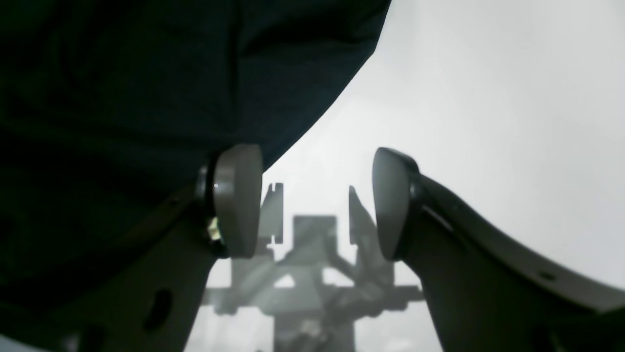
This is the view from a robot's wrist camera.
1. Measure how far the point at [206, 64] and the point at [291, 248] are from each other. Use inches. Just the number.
6.4
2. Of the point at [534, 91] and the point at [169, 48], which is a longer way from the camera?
point at [534, 91]
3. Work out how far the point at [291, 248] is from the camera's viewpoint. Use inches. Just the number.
8.6
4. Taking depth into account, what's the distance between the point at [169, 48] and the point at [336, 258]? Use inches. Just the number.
8.5
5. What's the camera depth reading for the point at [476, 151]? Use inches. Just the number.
9.4
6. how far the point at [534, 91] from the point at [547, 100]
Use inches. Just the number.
0.6
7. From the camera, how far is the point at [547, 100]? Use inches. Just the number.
9.7
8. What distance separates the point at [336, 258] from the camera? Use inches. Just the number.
8.7
